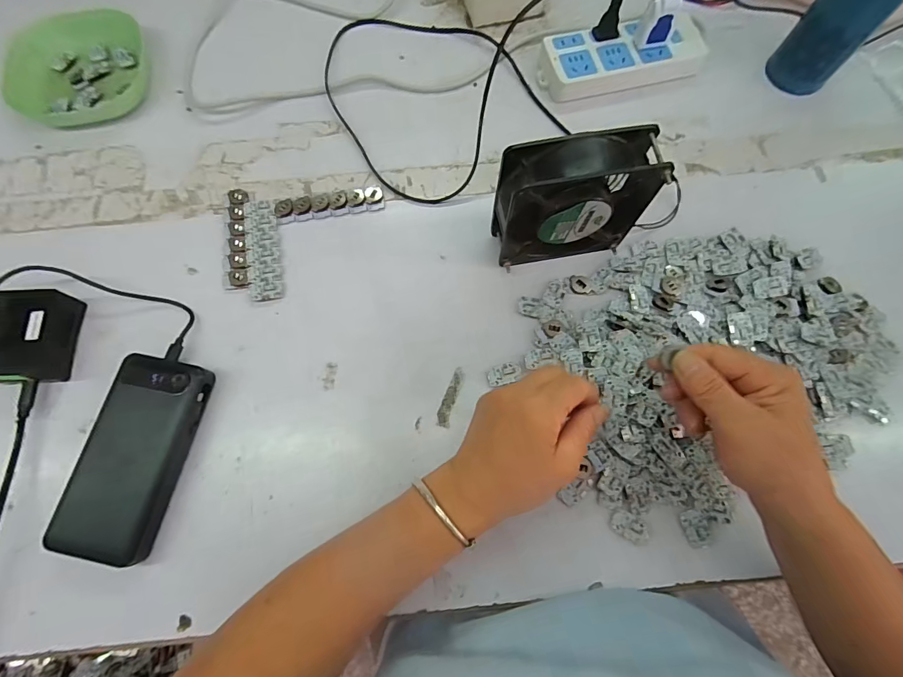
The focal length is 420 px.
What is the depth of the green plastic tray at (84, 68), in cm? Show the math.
Edges: (2, 68), (149, 68)
Real size ≈ 16.1 cm
Apparent size = 149 - 2 = 147 px
Depth = focal length · real size / apparent size = 420 · 16.1 / 147 = 46.0 cm
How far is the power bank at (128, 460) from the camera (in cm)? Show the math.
Edges: (168, 359), (90, 560)
Real size ≈ 17.5 cm
Apparent size = √((168 - 90)² + (560 - 359)²) = 216 px
Depth = focal length · real size / apparent size = 420 · 17.5 / 216 = 34.0 cm
